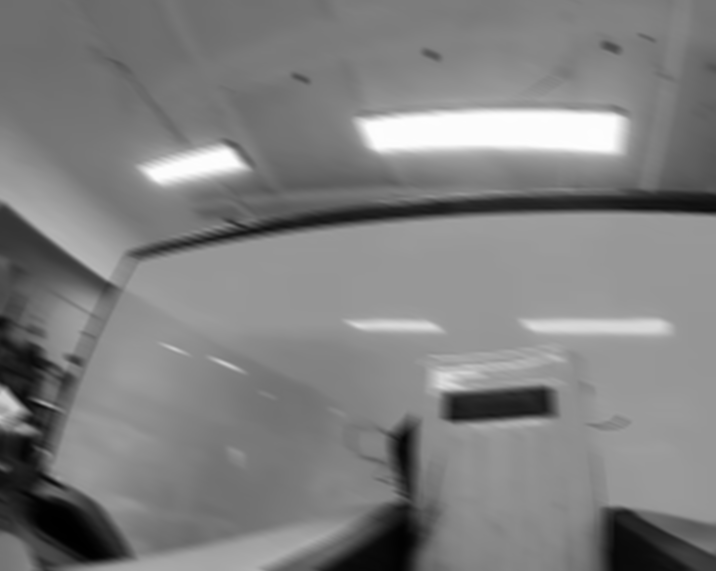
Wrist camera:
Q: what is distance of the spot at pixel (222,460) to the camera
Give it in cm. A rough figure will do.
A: 32 centimeters
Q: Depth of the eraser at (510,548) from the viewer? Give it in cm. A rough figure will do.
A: 7 centimeters
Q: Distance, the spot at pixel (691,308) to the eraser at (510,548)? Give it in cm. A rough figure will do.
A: 20 centimeters
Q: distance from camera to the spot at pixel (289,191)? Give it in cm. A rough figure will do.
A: 397 centimeters
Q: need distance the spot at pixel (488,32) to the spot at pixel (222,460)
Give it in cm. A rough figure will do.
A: 245 centimeters
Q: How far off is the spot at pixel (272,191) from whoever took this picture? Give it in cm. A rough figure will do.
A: 409 centimeters
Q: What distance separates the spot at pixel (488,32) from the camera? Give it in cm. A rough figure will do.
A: 190 centimeters
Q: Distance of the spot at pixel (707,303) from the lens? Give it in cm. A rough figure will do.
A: 15 centimeters
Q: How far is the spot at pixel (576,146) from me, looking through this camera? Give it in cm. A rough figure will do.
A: 135 centimeters
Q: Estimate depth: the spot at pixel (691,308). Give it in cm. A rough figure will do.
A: 16 centimeters
